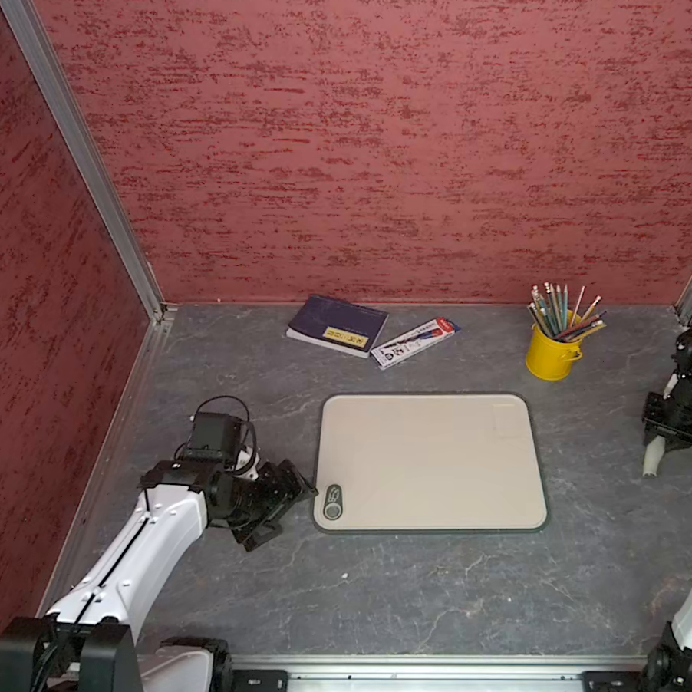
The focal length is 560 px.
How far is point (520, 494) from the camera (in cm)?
94.1
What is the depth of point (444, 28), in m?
0.823
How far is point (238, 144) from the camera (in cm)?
97.0
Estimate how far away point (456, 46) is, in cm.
83.9
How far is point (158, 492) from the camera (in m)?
0.582
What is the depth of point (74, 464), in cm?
97.5
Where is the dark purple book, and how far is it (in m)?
(331, 324), 1.182 m
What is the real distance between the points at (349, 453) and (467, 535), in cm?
24.7
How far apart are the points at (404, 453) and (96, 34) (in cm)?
82.4
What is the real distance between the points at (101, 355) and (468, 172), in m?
0.772
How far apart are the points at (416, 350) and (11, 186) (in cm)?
72.9
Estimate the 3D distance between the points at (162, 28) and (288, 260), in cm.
46.4
